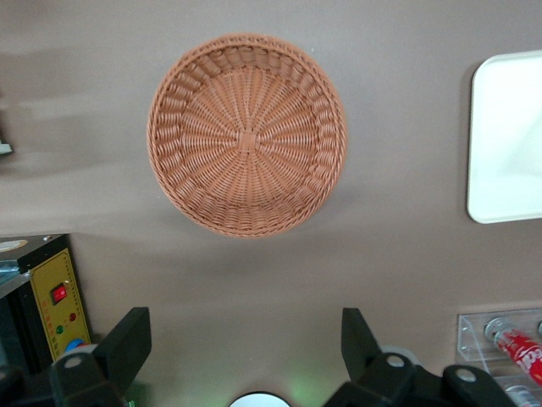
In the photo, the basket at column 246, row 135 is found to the left of the gripper.
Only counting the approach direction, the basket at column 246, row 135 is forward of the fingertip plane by 377 millimetres.
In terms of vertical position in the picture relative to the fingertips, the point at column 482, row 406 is further down.
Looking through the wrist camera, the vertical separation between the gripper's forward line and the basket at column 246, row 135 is 106 millimetres up.
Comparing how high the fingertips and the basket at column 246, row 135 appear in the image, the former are lower.
